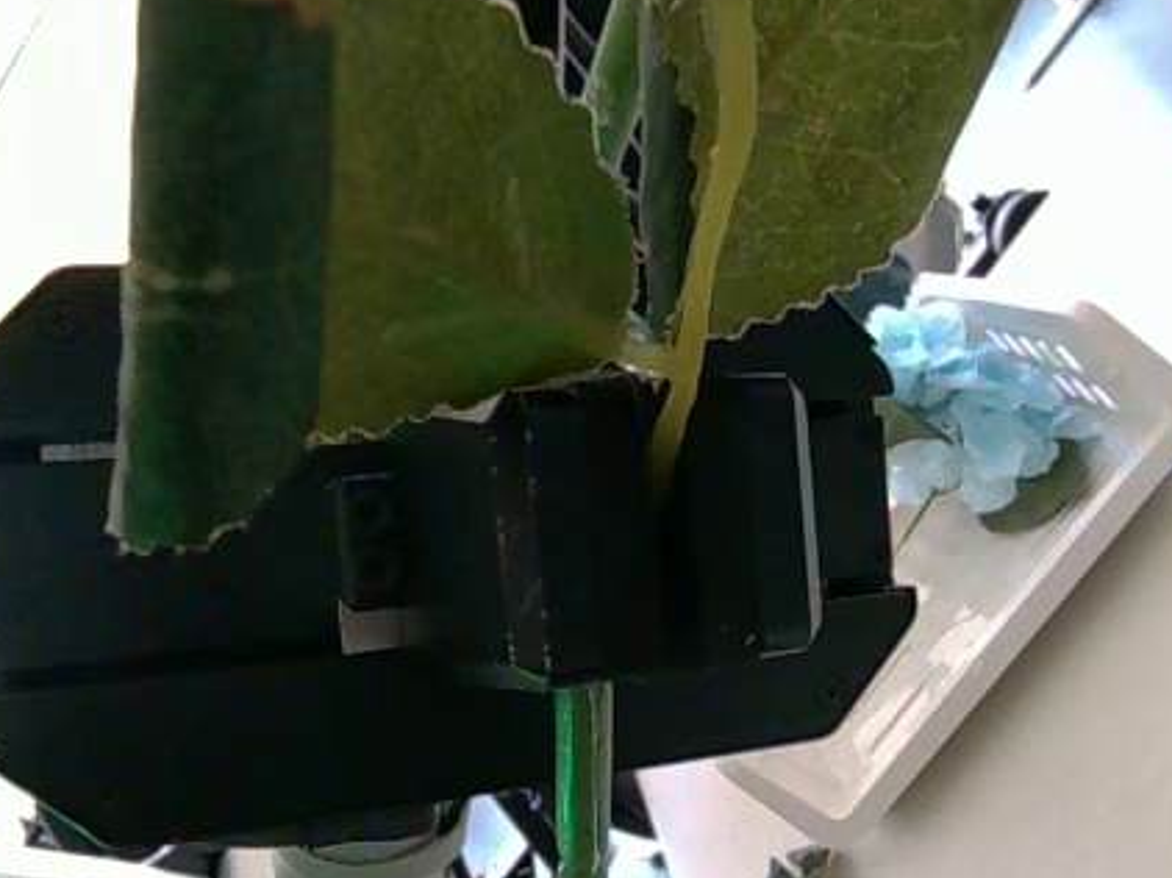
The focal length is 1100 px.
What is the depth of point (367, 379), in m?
0.065
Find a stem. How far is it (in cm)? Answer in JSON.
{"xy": [581, 721], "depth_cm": 10.3}
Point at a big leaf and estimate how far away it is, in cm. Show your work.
Pixel: (442, 204)
Edges: (135, 210), (631, 236)
Size in pixels = sqrt((631 - 135)^2 + (236 - 210)^2) = 497 px
Real size ≈ 3.0 cm
Distance from the camera = focal length * real size / size in pixels = 1100 * 3.0 / 497 = 6.6 cm
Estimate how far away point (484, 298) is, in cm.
6.5
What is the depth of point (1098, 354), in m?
0.658
